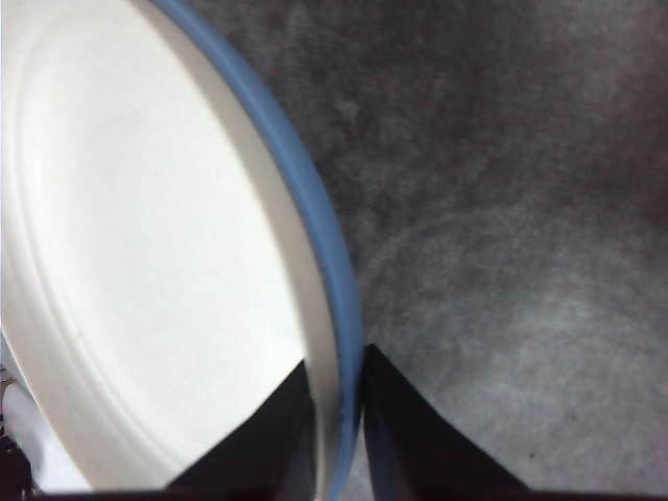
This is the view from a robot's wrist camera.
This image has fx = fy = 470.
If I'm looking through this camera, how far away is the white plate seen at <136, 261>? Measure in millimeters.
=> Approx. 160 mm
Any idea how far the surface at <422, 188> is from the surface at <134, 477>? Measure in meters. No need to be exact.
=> Approx. 0.17 m
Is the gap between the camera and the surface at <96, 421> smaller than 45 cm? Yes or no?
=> Yes
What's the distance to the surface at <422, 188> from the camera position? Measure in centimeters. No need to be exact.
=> Approx. 17 cm
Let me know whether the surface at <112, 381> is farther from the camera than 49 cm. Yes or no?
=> No
